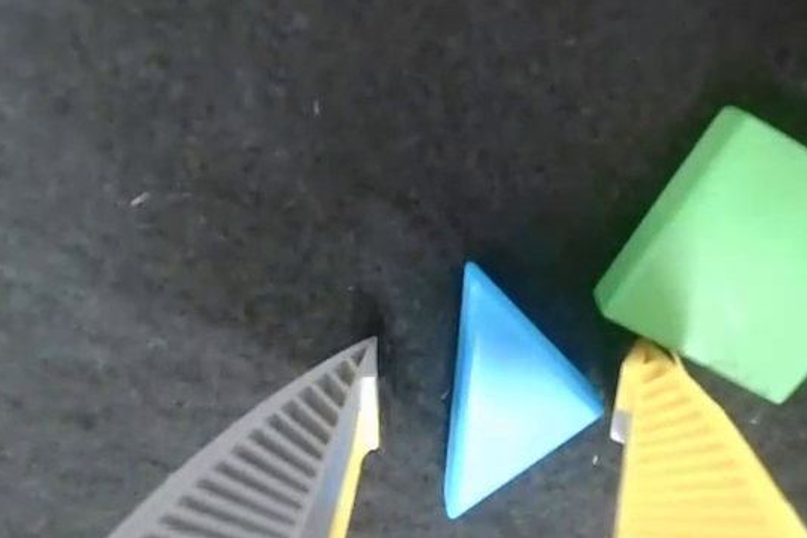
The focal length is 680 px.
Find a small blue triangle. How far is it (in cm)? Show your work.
Position in the image: (523, 401)
Endpoints: (453, 389), (601, 403)
Size in the image = √((601 - 453)² + (403 - 389)²) = 149 px
Real size ≈ 2.8 cm
Depth = focal length × real size / size in the image = 680 × 2.8 / 149 = 12.8 cm
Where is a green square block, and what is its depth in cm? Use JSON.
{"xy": [764, 250], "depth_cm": 11.4}
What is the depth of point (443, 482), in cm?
14.6
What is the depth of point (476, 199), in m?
0.123
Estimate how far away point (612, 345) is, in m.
0.133
